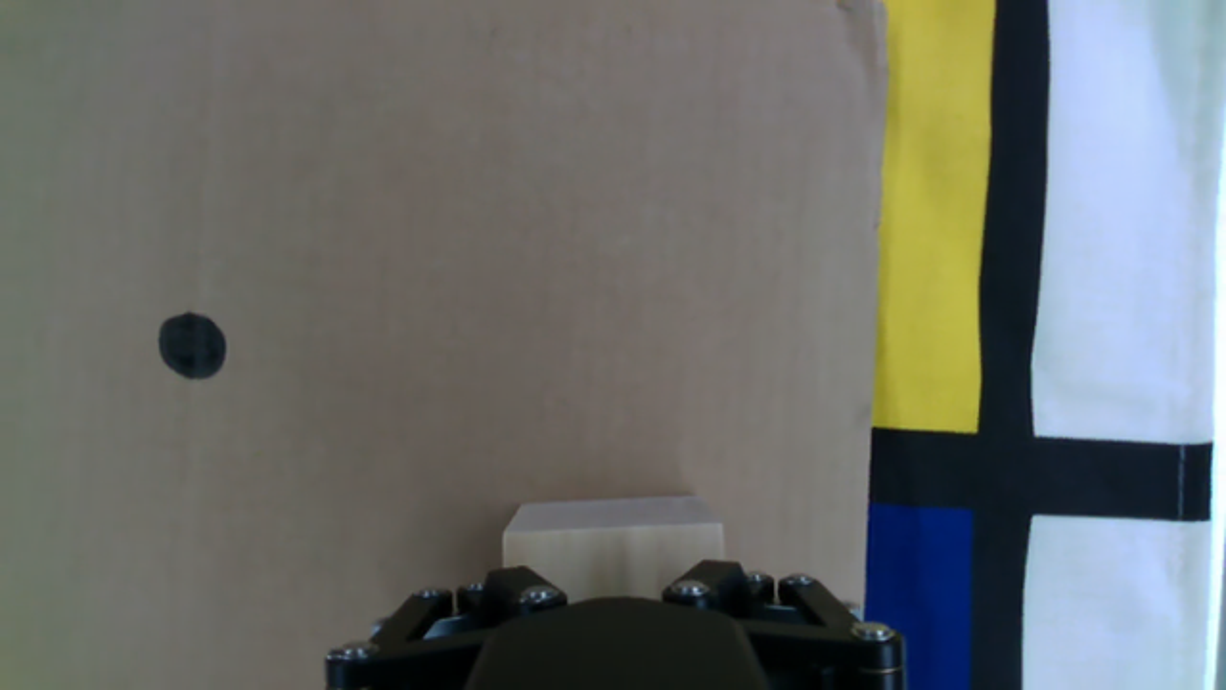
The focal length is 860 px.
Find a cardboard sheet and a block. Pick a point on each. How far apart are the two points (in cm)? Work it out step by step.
Cardboard sheet: at (504, 209), depth ≈ 29.5 cm
Block: at (627, 556), depth ≈ 22.0 cm
Offset across the image ≈ 10.9 cm
Depth offset = 29.5 - 22.0 = 7.5 cm
Total distance = √(offset across the image² + depth offset²) = √(10.9² + 7.5²) = 13.2 cm
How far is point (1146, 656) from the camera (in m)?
0.31
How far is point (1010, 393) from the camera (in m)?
0.31
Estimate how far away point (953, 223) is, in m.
0.31
